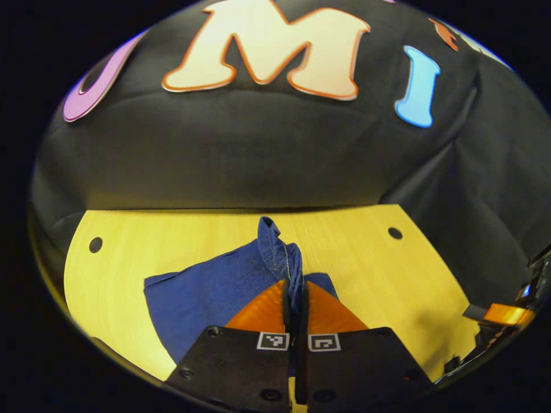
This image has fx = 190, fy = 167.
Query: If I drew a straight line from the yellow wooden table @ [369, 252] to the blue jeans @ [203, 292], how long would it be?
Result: 0.378 meters
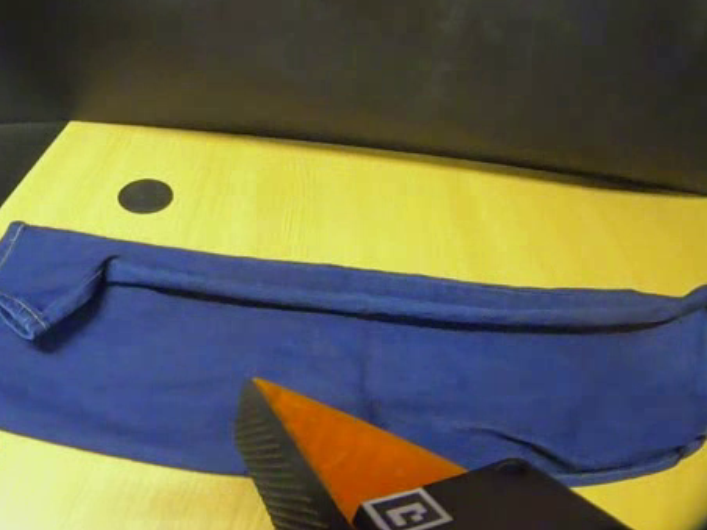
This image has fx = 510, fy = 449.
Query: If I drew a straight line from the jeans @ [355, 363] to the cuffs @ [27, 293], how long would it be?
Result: 0.274 meters
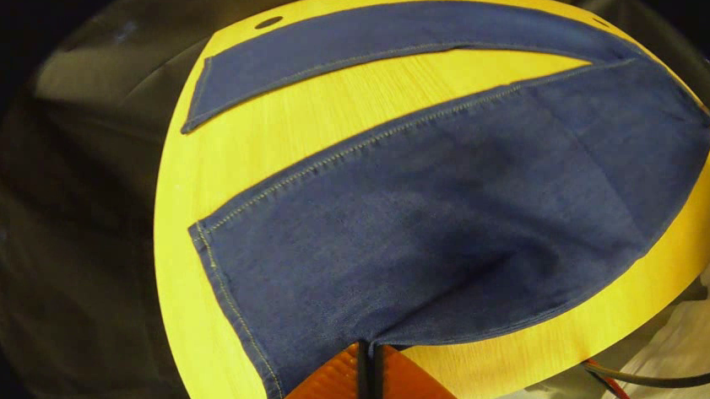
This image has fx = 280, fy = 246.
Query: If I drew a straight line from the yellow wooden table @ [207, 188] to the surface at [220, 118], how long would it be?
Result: 0.091 meters
